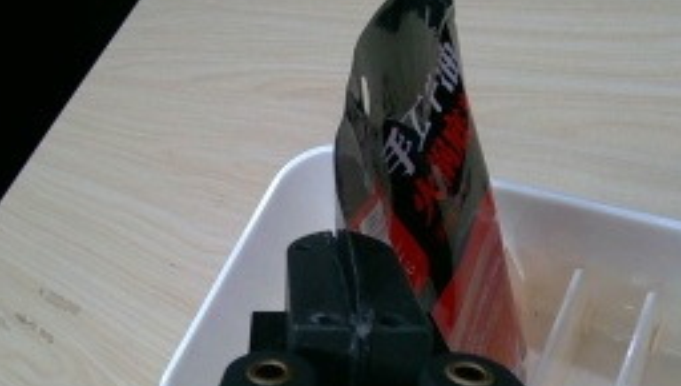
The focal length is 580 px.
Tell me the distance from the viewpoint to point (333, 78).
(A) 39.6 cm
(B) 19.6 cm
A
Which of point (482, 17) and point (192, 379) is at the front, depth-wise?
(A) point (482, 17)
(B) point (192, 379)
B
Check the photo: how much farther is point (259, 51) than point (285, 232)?
(A) 19.5 cm
(B) 42.7 cm
A
Depth of point (562, 118) from the viewer?
(A) 12.0 cm
(B) 7.4 cm
(C) 19.5 cm
(D) 31.7 cm
D
quick q: point (424, 70) under 20 cm from the cam?
(A) Yes
(B) No
A
